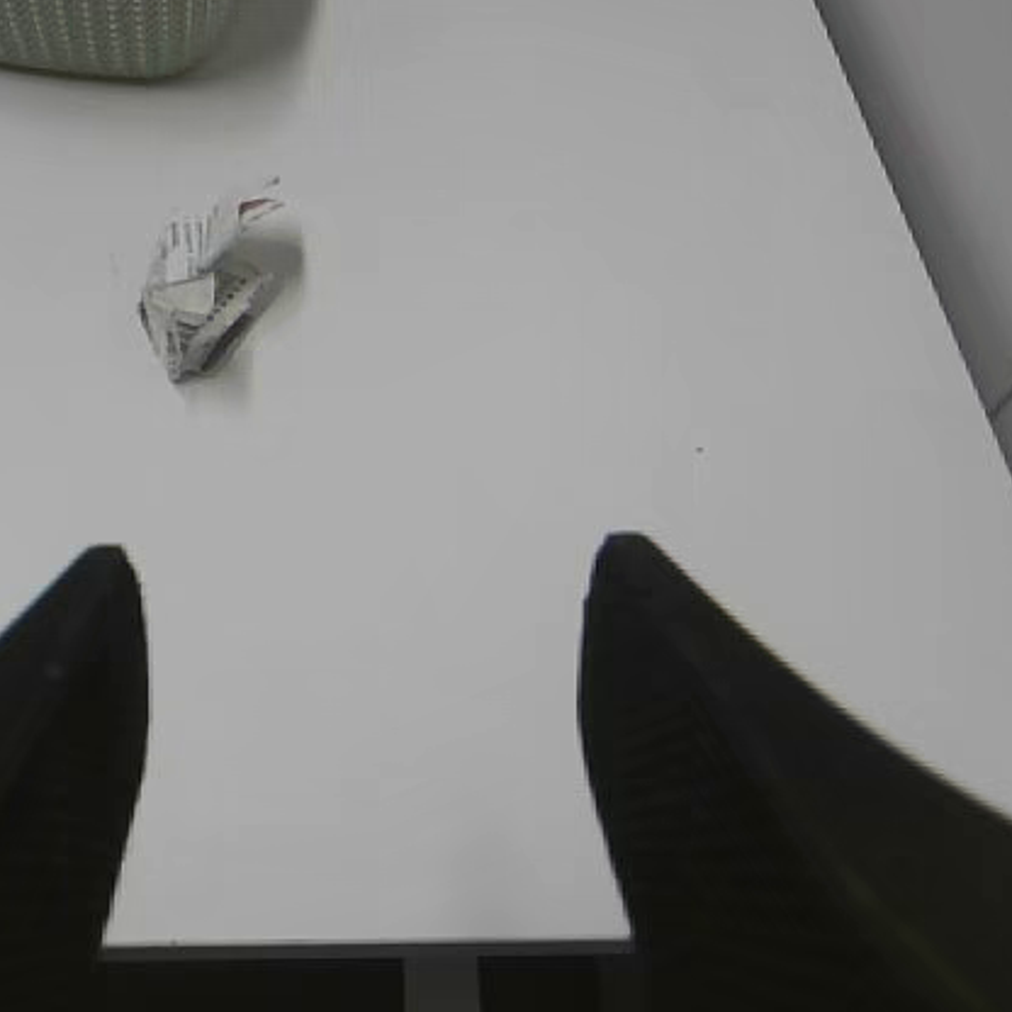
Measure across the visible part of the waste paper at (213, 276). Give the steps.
True size ≈ 4.5 cm
Edge pixels: (153, 256), (266, 294)
Size in the image = √((266 - 153)² + (294 - 256)²) = 119 px
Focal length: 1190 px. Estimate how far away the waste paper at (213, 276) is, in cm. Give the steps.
Depth = focal length × true size / size in the image = 1190 × 4.5 / 119 = 45.0 cm
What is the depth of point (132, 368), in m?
0.417
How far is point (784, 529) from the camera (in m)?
0.402
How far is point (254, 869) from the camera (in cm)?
32.1
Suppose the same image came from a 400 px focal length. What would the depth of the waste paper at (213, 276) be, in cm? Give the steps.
Depth = focal length × true size / size in the image = 400 × 4.5 / 119 = 15.1 cm
